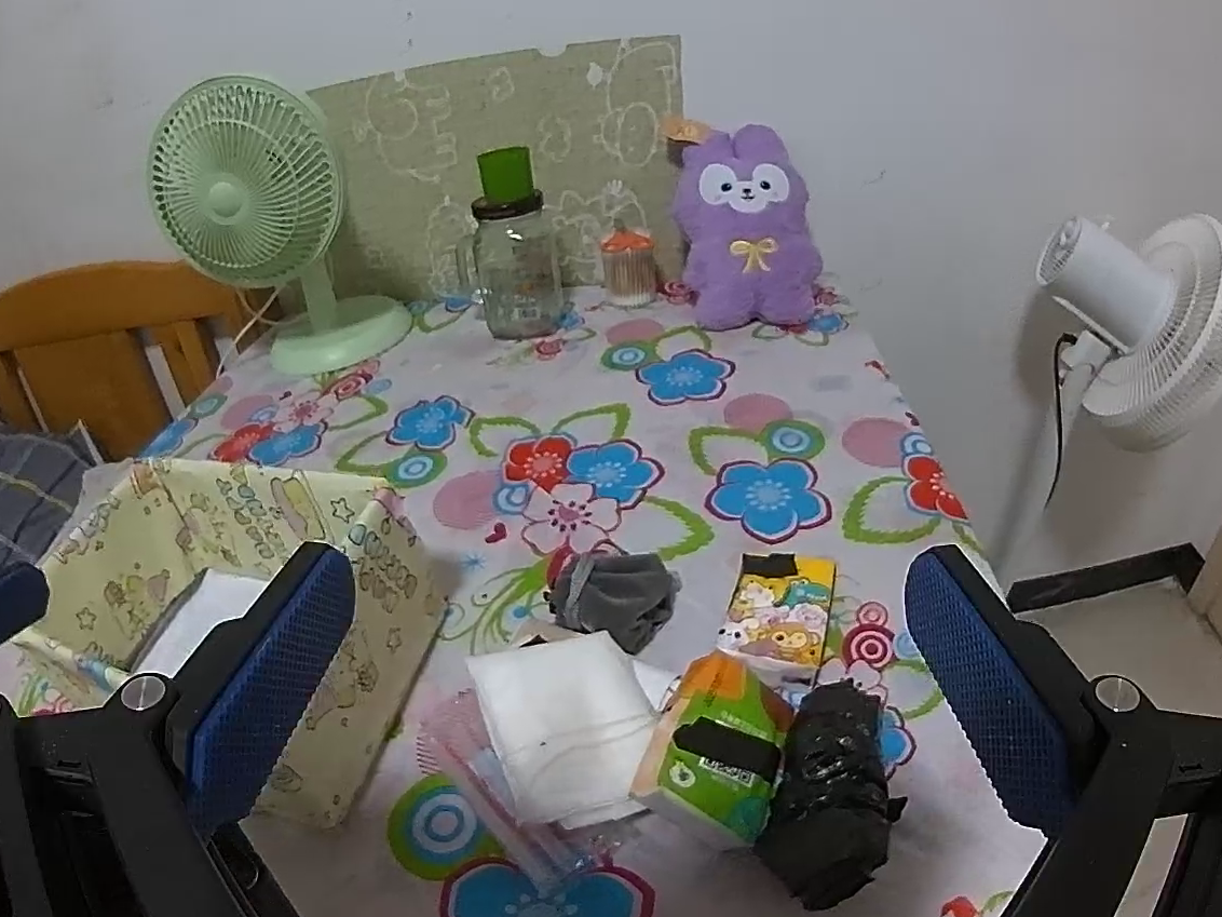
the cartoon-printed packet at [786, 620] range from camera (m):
0.298
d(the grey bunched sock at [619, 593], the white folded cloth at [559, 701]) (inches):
3.0
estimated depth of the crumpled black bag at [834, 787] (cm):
20.8
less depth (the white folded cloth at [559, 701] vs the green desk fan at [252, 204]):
white folded cloth
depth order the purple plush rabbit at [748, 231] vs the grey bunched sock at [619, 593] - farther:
purple plush rabbit
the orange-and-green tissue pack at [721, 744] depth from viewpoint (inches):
9.0
